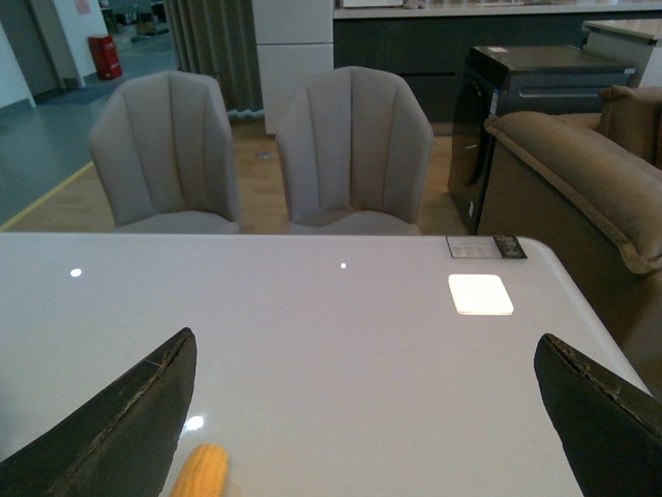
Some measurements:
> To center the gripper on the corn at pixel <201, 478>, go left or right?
left
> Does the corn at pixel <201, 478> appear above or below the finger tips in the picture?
below
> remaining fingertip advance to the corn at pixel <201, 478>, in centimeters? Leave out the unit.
14.3
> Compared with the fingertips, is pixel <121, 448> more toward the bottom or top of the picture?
bottom
